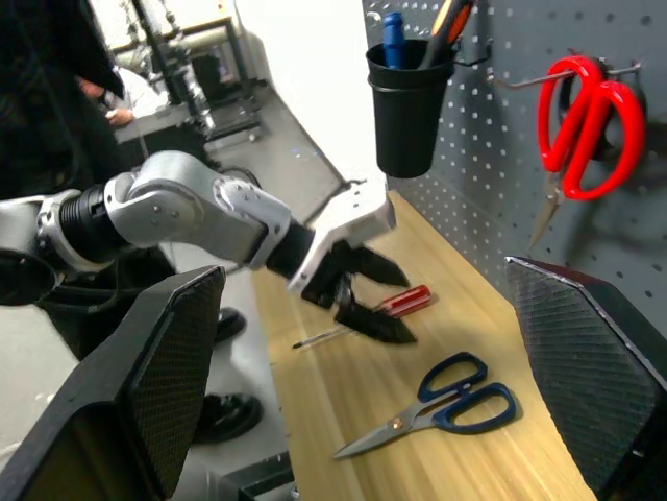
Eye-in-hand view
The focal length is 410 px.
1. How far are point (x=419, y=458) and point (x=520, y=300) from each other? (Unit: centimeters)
About 30.6 centimeters.
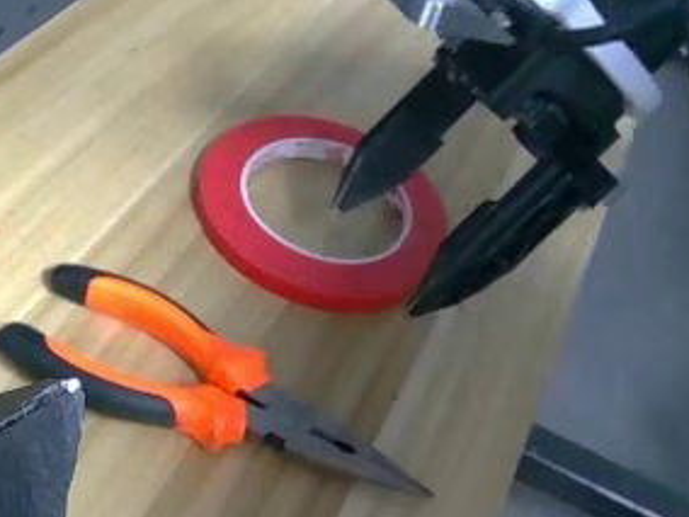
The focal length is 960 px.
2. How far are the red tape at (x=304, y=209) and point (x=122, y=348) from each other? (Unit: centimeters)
About 11.1 centimeters.
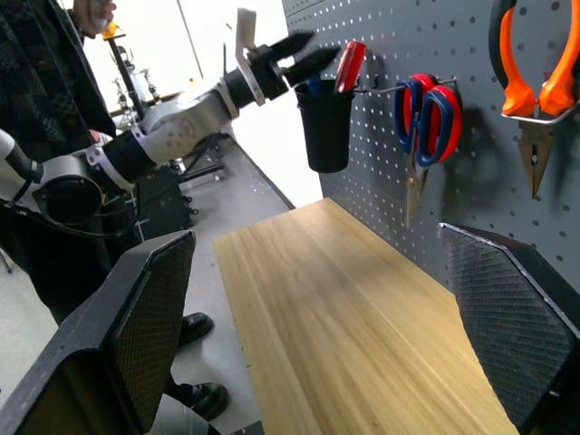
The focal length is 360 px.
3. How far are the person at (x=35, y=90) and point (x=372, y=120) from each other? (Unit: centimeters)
About 69.6 centimeters.
